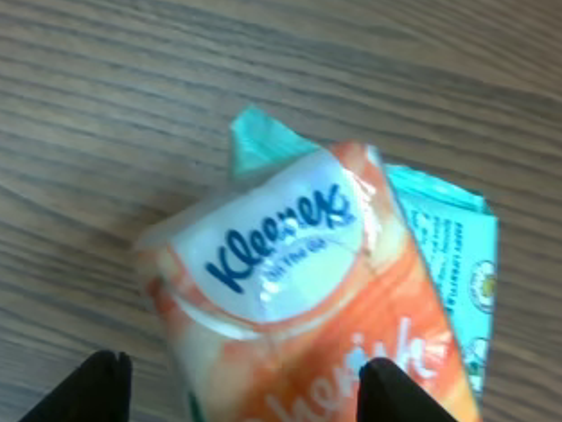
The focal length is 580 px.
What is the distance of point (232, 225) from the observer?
109 millimetres

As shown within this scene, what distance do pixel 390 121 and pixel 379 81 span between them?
0.019 m

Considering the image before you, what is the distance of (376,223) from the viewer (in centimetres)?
11.3

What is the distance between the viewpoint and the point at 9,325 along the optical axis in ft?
0.716

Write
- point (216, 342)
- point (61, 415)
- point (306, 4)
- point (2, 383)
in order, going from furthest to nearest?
1. point (306, 4)
2. point (2, 383)
3. point (216, 342)
4. point (61, 415)

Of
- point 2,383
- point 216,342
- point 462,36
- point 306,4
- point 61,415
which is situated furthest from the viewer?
point 462,36

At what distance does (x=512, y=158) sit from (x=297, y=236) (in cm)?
20.8

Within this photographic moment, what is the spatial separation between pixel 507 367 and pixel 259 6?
0.201 m

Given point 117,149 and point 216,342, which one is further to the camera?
point 117,149

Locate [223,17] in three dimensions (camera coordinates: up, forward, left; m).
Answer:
(0.083, 0.243, 0.025)

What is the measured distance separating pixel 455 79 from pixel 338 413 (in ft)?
0.671

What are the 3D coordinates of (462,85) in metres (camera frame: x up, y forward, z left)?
(0.060, 0.277, -0.085)

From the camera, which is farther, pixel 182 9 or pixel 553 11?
pixel 553 11

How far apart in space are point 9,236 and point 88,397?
0.162 m

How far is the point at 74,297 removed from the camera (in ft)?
0.738

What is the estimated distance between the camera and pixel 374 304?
0.113m

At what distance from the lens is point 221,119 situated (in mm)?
242

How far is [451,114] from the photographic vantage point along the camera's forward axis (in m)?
0.275

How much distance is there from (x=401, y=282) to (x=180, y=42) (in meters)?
0.162

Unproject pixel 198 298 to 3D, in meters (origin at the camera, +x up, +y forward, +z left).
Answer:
(-0.016, 0.105, 0.015)

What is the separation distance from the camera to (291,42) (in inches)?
9.90

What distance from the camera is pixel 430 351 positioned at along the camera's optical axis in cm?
11.8

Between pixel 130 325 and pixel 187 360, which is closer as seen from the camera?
pixel 187 360
